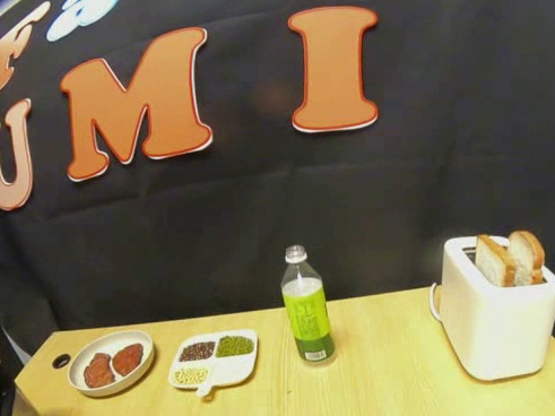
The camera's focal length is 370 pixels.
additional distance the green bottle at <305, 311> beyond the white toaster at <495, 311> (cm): 15
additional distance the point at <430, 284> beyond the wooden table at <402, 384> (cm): 31
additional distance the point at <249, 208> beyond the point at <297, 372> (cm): 23
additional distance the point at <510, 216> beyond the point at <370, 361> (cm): 17
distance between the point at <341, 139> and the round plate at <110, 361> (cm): 67
